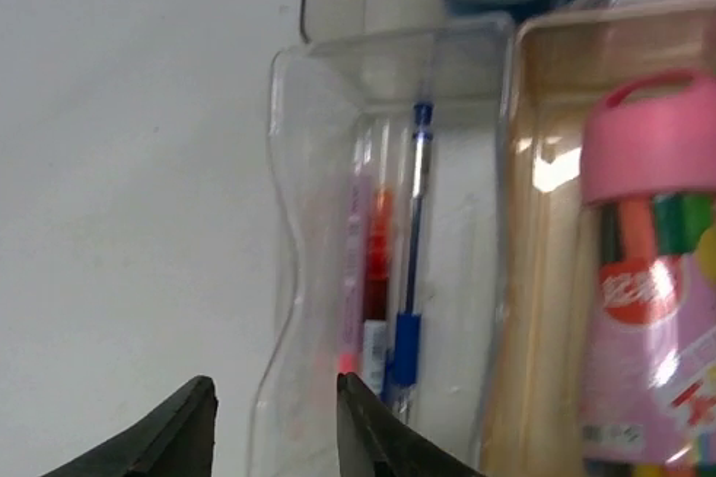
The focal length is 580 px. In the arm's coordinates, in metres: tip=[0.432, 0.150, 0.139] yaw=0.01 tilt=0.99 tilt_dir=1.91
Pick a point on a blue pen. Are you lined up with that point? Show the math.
Blue pen: at (404, 366)
Going straight down, the gripper lands at: (388, 366)
Error right in the image ≈ 0.006 m
Error up in the image ≈ 0.000 m
Image right, in the arm's axes = (cos(yaw), sin(yaw)) = (cos(0.01), sin(0.01)) = (1.000, 0.010)
Image up, in the arm's axes = (-sin(yaw), cos(yaw)) = (-0.010, 1.000)
Move = error right * image right + error up * image up = 0.006 * (1.000, 0.010) + 0.000 * (-0.010, 1.000) = (0.006, 0.000) m
Target = tip + move = (0.432, 0.150) + (0.006, 0.000) = (0.438, 0.150) m
Distance to move = sqrt(0.006^2 + 0.000^2) = 0.006 m
Lined up (within 0.02 m)? 0.006 < 0.02, so yes
